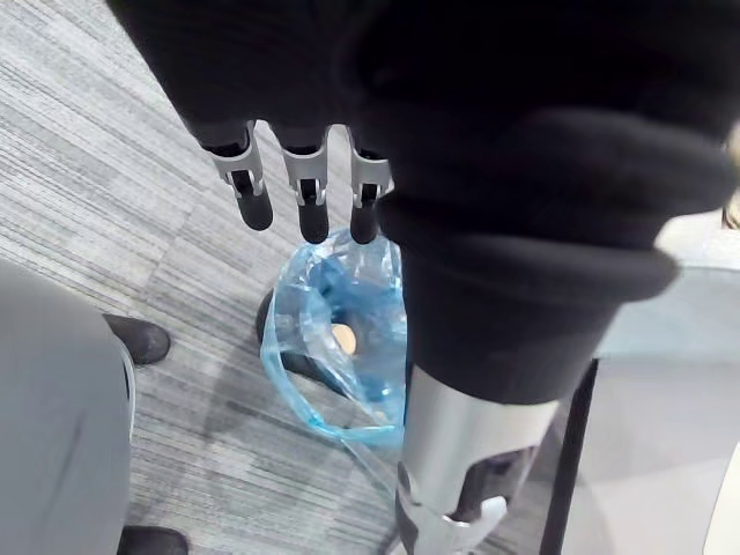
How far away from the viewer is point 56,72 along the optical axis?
1.542 ft

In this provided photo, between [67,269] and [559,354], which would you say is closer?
[559,354]

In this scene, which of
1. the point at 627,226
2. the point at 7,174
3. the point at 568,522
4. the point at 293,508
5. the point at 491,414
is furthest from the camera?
the point at 568,522

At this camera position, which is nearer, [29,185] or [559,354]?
[559,354]

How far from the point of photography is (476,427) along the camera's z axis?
77 mm

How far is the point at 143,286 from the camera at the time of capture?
1.653 ft

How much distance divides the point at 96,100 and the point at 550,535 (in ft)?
4.180

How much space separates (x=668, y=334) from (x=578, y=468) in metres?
0.517

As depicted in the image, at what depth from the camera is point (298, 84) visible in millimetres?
64

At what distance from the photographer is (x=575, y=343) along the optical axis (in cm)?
6.6

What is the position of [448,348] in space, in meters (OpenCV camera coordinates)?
(0.014, 0.012, 0.069)

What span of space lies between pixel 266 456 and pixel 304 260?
366mm

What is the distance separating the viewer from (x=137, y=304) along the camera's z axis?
0.498 m

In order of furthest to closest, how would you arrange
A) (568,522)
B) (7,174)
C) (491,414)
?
(568,522) → (7,174) → (491,414)

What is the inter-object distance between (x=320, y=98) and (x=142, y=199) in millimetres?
564

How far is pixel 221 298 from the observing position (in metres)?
0.556

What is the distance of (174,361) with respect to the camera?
0.516 meters

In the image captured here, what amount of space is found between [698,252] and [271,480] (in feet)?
2.176

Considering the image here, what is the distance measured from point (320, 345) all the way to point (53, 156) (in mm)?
446

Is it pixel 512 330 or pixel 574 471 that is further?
pixel 574 471

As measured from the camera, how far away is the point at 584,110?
46 mm

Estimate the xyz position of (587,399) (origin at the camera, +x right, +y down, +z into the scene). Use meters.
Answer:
(0.592, 0.316, 0.997)

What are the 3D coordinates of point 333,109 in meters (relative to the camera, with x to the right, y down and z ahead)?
(-0.009, -0.034, 0.067)
